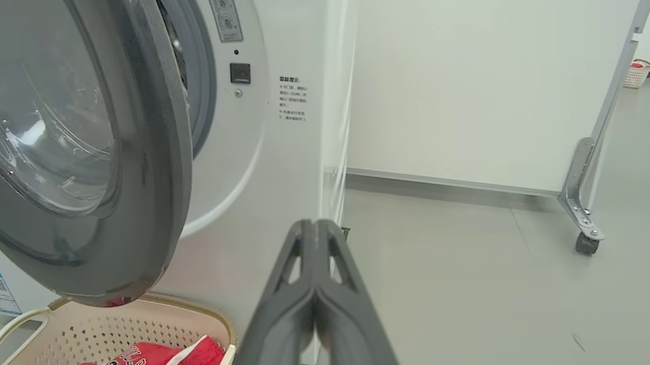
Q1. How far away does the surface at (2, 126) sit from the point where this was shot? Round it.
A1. That's 47 cm.

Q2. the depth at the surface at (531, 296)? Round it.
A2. Maybe 81 cm.

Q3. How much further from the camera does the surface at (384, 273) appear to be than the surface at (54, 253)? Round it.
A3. Around 41 cm deeper.

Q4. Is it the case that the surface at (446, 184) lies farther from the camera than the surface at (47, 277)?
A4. yes

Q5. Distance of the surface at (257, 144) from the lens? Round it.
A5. Looks like 44 cm.

